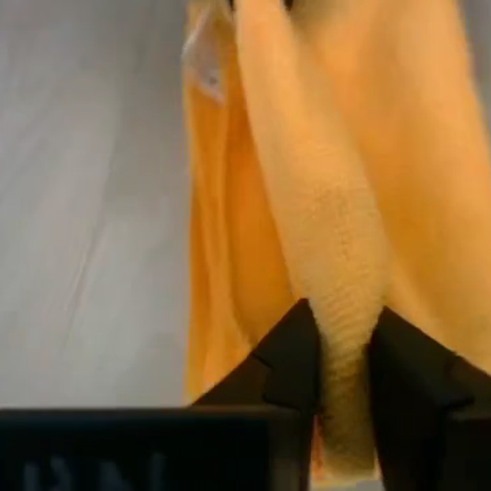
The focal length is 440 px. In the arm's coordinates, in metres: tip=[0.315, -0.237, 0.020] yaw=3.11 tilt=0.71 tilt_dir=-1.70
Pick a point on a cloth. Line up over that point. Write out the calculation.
Cloth: at (347, 216)
Where the gripper would land: (334, 327)
Offset right in the picture ≈ 0.000 m
Offset up in the picture ≈ 0.021 m
Picture right, in the arm's axes = (cos(yaw), sin(yaw)) = (cos(3.11), sin(3.11)) = (-1.000, 0.032)
Picture up, in the arm's axes = (-sin(yaw), cos(yaw)) = (-0.032, -1.000)
Move = offset right × picture right + offset up × picture up = 0.000 × (-1.000, 0.032) + 0.021 × (-0.032, -1.000) = (-0.001, -0.021) m
New position = tip + move = (0.315, -0.237) + (-0.001, -0.021) = (0.314, -0.258) m
Distance to move = √((-0.001)² + (-0.021)²) = 0.021 m
Already lined up (within 0.02 m)? 0.021 ≥ 0.02, so no
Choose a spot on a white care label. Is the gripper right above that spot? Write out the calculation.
White care label: at (201, 60)
Where the gripper would land: (334, 327)
Offset right in the picture ≈ -0.039 m
Offset up in the picture ≈ 0.084 m
Picture right, in the arm's axes = (cos(yaw), sin(yaw)) = (cos(3.11), sin(3.11)) = (-1.000, 0.032)
Picture up, in the arm's axes = (-sin(yaw), cos(yaw)) = (-0.032, -1.000)
Move = offset right × picture right + offset up × picture up = -0.039 × (-1.000, 0.032) + 0.084 × (-0.032, -1.000) = (0.036, -0.085) m
New position = tip + move = (0.315, -0.237) + (0.036, -0.085) = (0.351, -0.322) m
Distance to move = √(0.036² + (-0.085)²) = 0.092 m
Lined up (within 0.02 m)? 0.092 ≥ 0.02, so no
